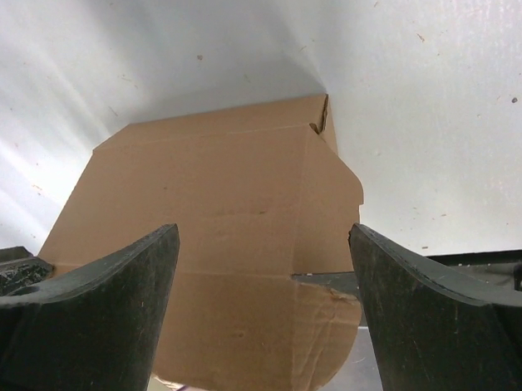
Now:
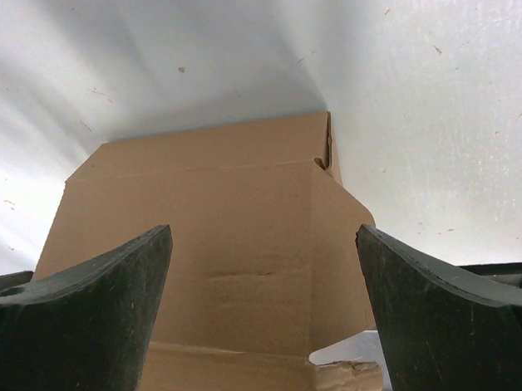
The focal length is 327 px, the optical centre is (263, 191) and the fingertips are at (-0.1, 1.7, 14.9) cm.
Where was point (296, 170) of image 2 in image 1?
[293, 132]
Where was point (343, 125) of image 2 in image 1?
[341, 109]
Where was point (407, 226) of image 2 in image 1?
[403, 210]
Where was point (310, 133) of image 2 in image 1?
[308, 108]
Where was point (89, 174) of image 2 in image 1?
[114, 143]
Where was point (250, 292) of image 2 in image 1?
[244, 227]
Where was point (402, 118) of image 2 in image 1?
[393, 101]
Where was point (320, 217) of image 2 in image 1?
[311, 169]
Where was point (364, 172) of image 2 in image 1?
[361, 155]
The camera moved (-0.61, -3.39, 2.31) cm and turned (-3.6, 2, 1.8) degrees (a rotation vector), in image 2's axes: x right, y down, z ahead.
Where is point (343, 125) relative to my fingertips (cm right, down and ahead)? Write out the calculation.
In image 1: (341, 109)
Lens distortion: small
Without the rotation = (341, 109) rotated by (3.6, -2, -1.8) degrees = (327, 85)
Shift in y = 85 − 125 = -40 px
Pixels from centre = 85 − 191 = -106 px
Depth = (focal length × move down − pixels from centre × move ahead) ÷ shift = (327 × (-3.39) − (-106) × 2.31) ÷ (-40) = (-1108.53 − (-244.86)) ÷ (-40) = -863.67 ÷ (-40) = 21.6 cm
Right of the camera = (x − centre x) × depth ÷ focal length = (343 − 263) × 21.6 ÷ 327 = 5.3 cm
Down from the camera = (y − centre y) × depth ÷ focal length = (125 − 191) × 21.6 ÷ 327 = -4.4 cm
From the fingertips = (right, down, depth) − fingertips = (5.3, -4.4, 21.6) − (-0.1, 1.7, 14.9) = (5.4, -6.1, 6.7) cm
Is that point where the fingertips would close? no
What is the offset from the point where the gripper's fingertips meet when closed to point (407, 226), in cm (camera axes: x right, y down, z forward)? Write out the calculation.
In image 1: (403, 210)
Lens distortion: small
Without the rotation = (403, 210) rotated by (3.6, -2, -1.8) degrees = (390, 185)
Shift in y = 185 − 226 = -41 px
Pixels from centre = 185 − 191 = -6 px
Depth = (focal length × move down − pixels from centre × move ahead) ÷ shift = (327 × (-3.39) − (-6) × 2.31) ÷ (-41) = (-1108.53 − (-13.86)) ÷ (-41) = -1094.67 ÷ (-41) = 26.7 cm
Right of the camera ≈ 12.0 cm
Down from the camera ≈ 2.9 cm
From the fingertips = (right, down, depth) − fingertips = (12.0, 2.9, 26.7) − (-0.1, 1.7, 14.9) = (12.1, 1.2, 11.8) cm
Is that point where the fingertips would close? no
